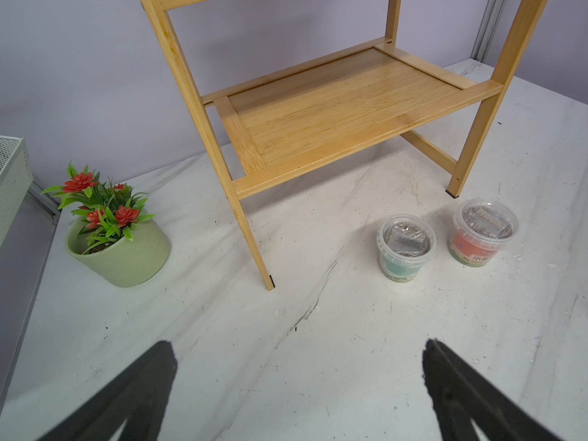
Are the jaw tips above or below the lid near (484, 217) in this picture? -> below
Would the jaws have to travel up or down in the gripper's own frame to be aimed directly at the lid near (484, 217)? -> down
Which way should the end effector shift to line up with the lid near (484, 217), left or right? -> right
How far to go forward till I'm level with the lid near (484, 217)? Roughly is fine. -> roughly 23cm
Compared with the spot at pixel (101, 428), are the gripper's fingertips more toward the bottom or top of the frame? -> top
